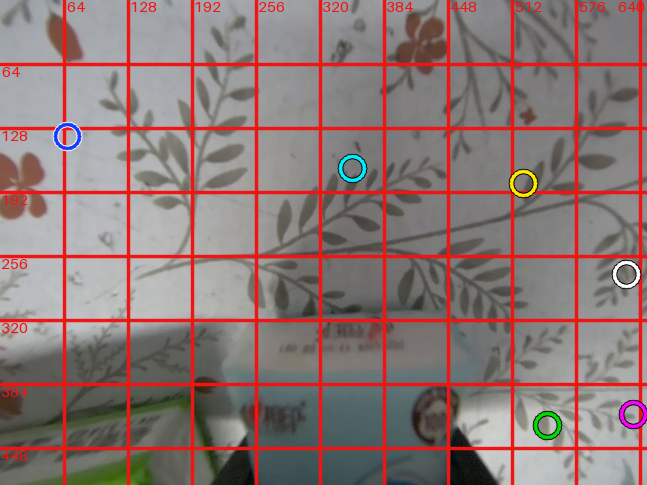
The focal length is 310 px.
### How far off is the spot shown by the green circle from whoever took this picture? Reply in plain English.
Maybe 100 mm.

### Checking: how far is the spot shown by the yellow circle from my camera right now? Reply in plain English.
The depth is 83 mm.

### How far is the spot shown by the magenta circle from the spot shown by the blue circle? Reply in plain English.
189 mm

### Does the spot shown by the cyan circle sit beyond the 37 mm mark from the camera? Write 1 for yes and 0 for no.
1

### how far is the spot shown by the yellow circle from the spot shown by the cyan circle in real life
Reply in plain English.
My estimate is 49 mm.

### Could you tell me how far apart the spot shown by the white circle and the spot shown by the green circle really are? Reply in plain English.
My estimate is 54 mm.

